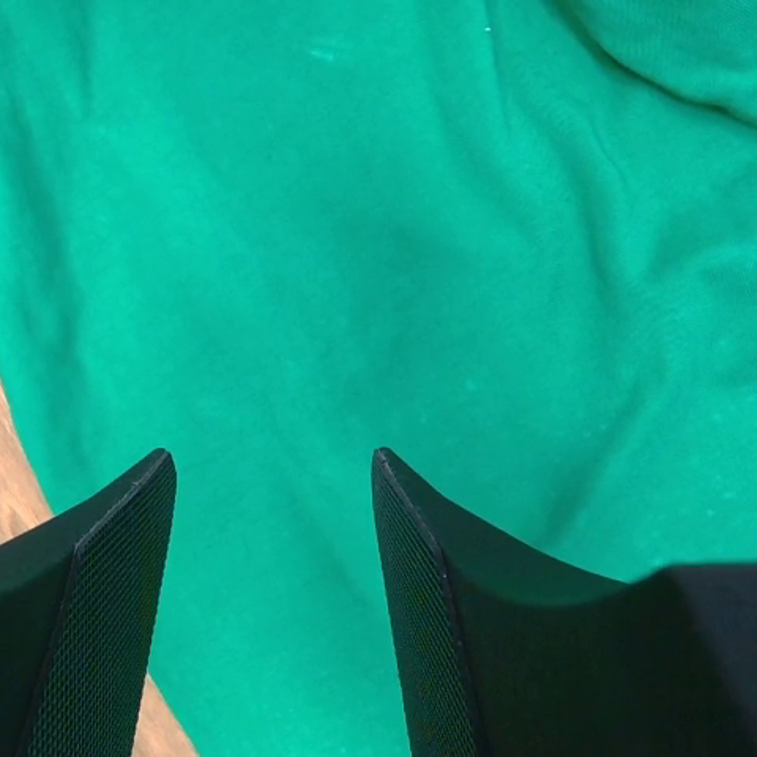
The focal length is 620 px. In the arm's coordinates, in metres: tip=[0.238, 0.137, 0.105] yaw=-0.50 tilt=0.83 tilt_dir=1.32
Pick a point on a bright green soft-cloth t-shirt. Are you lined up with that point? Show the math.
Bright green soft-cloth t-shirt: at (278, 240)
Where the gripper would land if lowered vertically: (340, 415)
Error right in the image: about -0.023 m
Error up in the image: about 0.066 m
Image right, in the arm's axes = (cos(yaw), sin(yaw)) = (cos(-0.50), sin(-0.50)) = (0.878, -0.479)
Image up, in the arm's axes = (-sin(yaw), cos(yaw)) = (0.479, 0.878)
Move = error right * image right + error up * image up = -0.023 * (0.878, -0.479) + 0.066 * (0.479, 0.878) = (0.011, 0.069) m
Goal = tip + move = (0.238, 0.137) + (0.011, 0.069) = (0.249, 0.206) m
Distance to move = sqrt(0.011^2 + 0.069^2) = 0.070 m
Lined up (within 0.02 m)? 0.070 >= 0.02, so no
